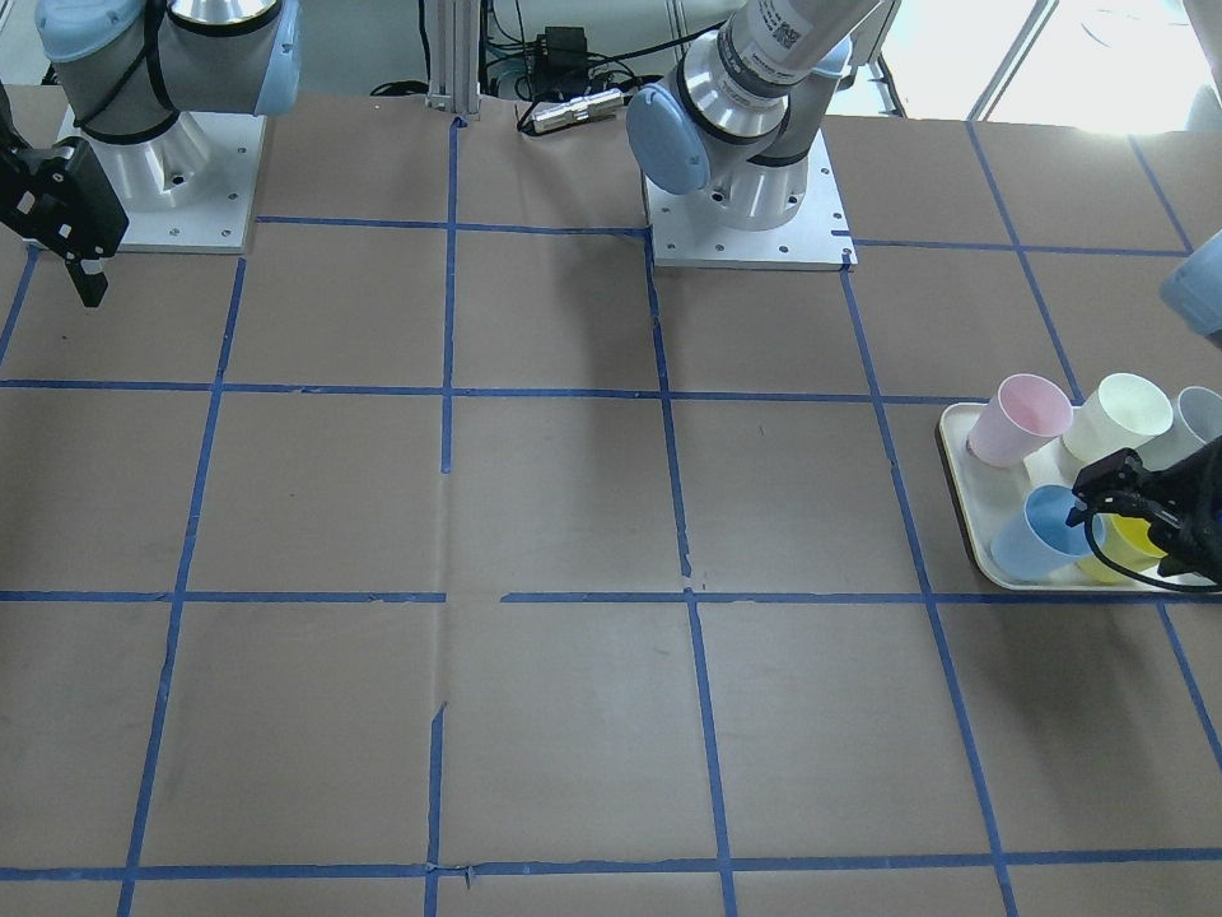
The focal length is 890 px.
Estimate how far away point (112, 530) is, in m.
0.87
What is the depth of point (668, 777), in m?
0.78
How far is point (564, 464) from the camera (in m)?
0.93
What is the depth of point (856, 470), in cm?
94.4
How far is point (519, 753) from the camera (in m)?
0.78
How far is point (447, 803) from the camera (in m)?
0.76
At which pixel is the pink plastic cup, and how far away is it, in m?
(1025, 410), 0.937 m
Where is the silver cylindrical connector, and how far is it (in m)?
(574, 110), 1.179 m
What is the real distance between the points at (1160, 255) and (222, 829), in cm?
126.2
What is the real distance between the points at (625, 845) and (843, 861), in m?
0.18
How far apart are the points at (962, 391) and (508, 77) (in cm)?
163.3
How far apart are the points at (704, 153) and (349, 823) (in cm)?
71.3
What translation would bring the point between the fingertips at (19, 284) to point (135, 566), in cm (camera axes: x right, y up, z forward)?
-6.8, -20.6, 32.0
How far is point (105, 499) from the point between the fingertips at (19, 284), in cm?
39.1
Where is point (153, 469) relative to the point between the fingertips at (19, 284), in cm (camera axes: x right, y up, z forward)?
-7.1, -11.3, 37.1
